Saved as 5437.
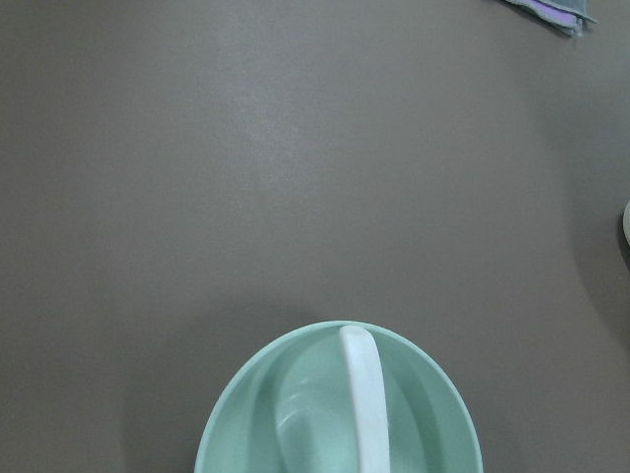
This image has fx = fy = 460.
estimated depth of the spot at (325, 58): 34.5 cm
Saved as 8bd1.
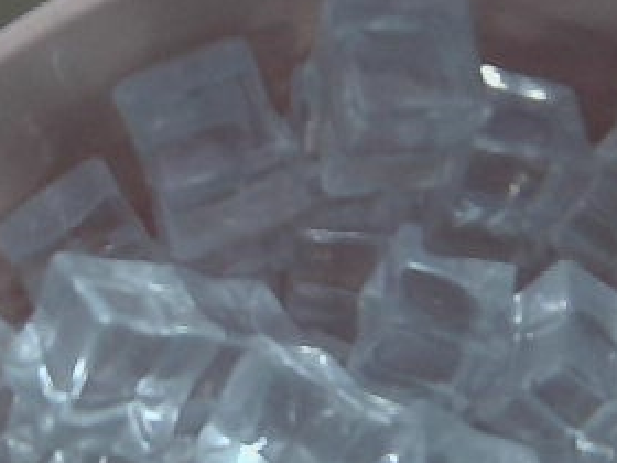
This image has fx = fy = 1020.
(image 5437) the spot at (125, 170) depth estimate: 27.2 cm
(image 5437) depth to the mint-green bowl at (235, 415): 21.7 cm
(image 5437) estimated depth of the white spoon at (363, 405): 19.7 cm
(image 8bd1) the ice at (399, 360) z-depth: 16.2 cm
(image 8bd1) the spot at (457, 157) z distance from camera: 15.0 cm
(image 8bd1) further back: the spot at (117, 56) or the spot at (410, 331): the spot at (410, 331)
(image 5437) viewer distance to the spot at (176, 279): 26.0 cm
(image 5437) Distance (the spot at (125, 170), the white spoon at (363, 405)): 18.7 cm
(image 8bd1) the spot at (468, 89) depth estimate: 14.3 cm
